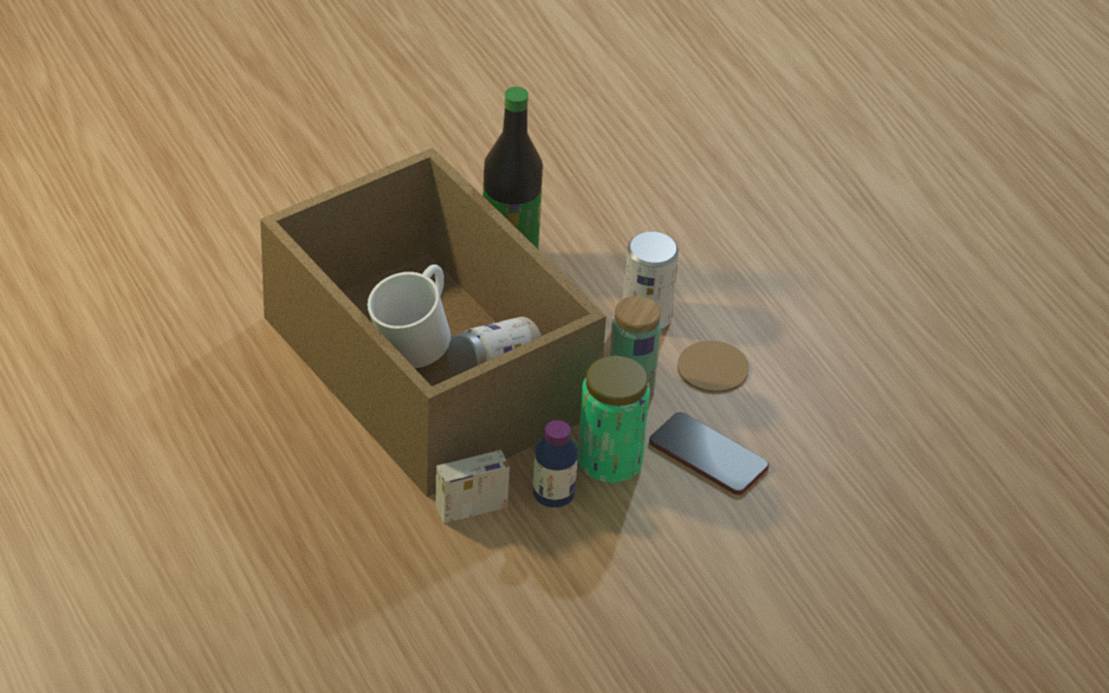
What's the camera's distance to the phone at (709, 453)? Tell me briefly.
Looks like 3.43 m.

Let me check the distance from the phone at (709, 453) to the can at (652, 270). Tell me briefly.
Roughly 0.25 m.

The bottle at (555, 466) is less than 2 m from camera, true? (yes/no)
No

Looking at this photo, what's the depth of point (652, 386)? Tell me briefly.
3.50 m or so.

